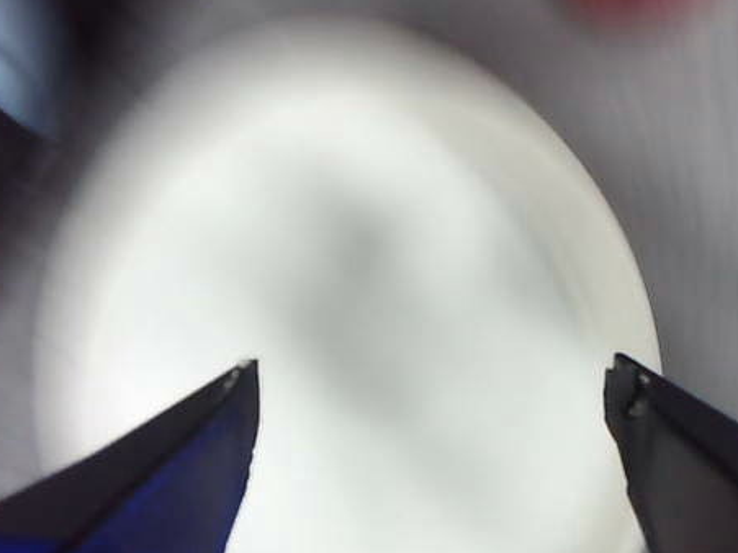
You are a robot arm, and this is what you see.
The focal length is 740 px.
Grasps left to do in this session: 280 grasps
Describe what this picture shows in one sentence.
A blurry close-up looks down on a round white dish-like object on a grey surface, with two dark gripper fingers in the lower corners and a bit of red at the top right.
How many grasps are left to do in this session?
There are 280 grasps left to do.
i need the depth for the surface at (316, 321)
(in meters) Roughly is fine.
~0.28 m
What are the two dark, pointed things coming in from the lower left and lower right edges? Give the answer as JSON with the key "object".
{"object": "gripper fingers"}
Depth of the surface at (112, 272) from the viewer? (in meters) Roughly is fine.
~0.32 m
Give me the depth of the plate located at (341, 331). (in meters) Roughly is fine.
~0.27 m
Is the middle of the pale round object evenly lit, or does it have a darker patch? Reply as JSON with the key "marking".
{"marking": "a blurry grey darker patch"}
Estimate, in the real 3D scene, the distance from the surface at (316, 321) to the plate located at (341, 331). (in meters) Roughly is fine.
~0.01 m
